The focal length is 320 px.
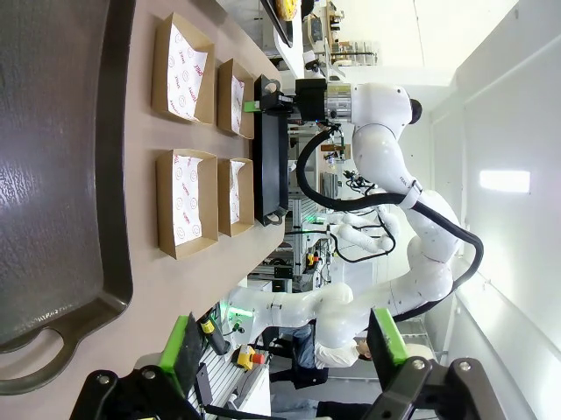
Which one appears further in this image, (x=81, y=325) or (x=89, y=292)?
(x=89, y=292)

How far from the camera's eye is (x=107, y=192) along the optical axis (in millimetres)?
286

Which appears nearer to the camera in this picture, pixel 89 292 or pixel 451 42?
pixel 89 292

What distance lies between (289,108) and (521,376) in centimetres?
284.3

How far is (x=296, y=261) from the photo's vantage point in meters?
2.500

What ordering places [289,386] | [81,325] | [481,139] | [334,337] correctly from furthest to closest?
[289,386], [481,139], [334,337], [81,325]

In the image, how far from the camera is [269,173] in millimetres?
890

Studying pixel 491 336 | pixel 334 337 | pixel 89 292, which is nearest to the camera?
pixel 89 292

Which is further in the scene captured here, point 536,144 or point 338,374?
point 338,374

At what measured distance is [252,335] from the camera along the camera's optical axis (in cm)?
100.2

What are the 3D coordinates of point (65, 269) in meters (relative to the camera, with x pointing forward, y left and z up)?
(0.243, 0.197, -0.050)

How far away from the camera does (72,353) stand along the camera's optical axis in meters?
0.212

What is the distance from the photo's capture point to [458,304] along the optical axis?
3.688 meters

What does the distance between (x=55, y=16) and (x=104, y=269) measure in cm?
26.1

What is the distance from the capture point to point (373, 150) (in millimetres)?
566

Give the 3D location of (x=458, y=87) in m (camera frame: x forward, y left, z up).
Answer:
(3.460, -2.332, 1.654)

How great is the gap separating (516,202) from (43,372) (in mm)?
3152

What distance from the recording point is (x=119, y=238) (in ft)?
0.966

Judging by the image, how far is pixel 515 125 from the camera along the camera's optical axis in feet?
7.267

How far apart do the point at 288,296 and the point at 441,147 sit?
4.283 metres

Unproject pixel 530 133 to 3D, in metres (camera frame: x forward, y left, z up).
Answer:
(1.986, -2.079, 0.674)

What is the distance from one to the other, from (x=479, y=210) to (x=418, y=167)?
5.394 feet

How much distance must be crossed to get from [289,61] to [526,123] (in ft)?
7.141
